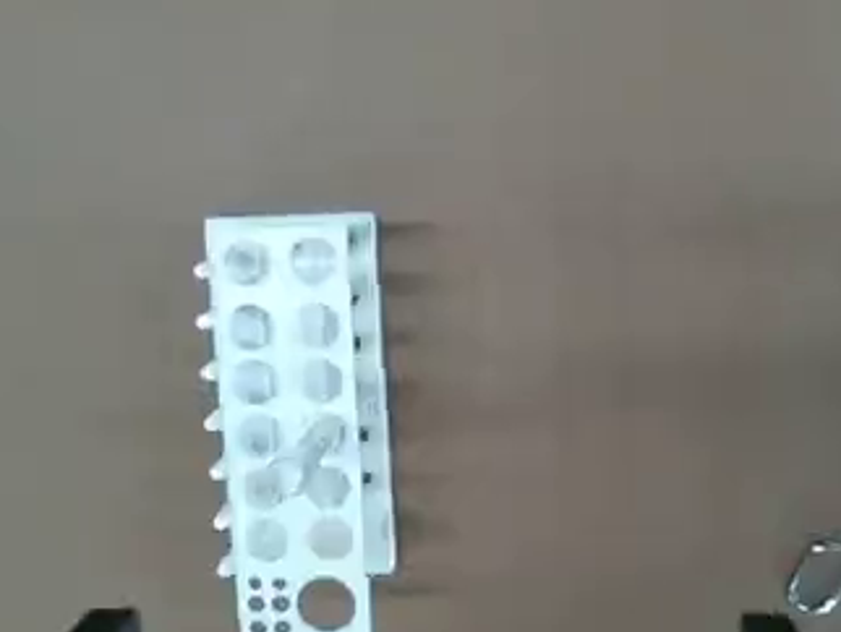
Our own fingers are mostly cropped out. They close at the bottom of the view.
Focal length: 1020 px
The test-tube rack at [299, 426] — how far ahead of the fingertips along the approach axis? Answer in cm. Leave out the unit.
35.8
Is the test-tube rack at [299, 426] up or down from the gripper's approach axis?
down
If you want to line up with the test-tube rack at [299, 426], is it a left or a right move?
left
